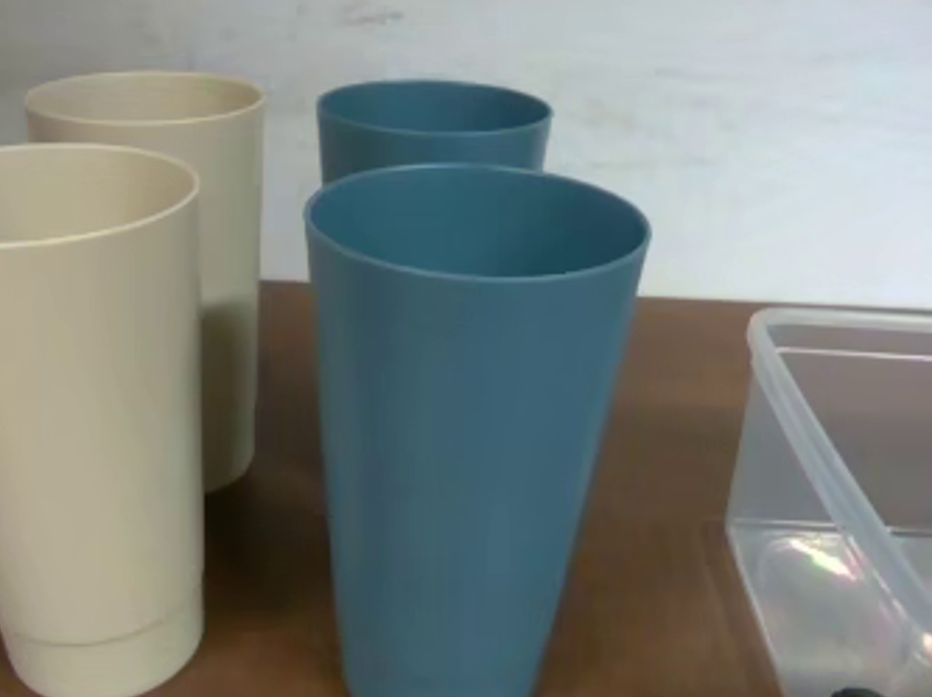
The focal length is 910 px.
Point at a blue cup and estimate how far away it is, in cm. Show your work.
Position in the image: (482, 460)
Edge pixels: (326, 461), (597, 441)
Size in the image = sqrt((597 - 326)^2 + (461 - 441)^2) = 272 px
Actual size: about 7.4 cm
Depth = focal length * actual size / size in the image = 910 * 7.4 / 272 = 24.8 cm
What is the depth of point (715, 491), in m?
0.425
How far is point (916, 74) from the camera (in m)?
0.543
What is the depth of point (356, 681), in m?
0.302
